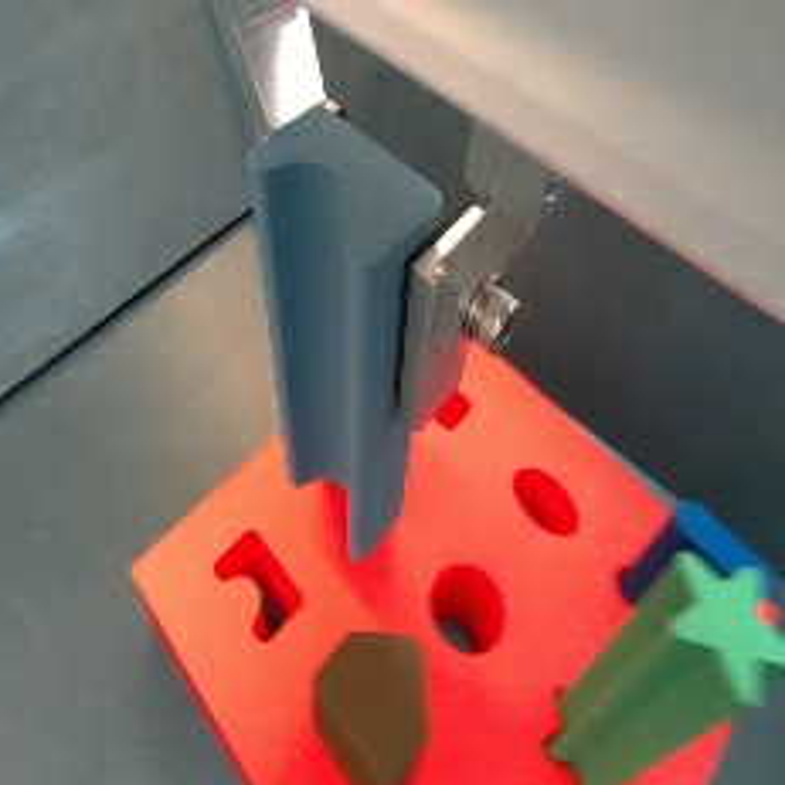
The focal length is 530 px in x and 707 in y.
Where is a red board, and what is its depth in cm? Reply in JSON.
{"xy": [518, 531], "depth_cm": 27.9}
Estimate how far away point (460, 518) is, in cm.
28.1
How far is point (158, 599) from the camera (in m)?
0.253
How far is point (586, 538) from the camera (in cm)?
27.9
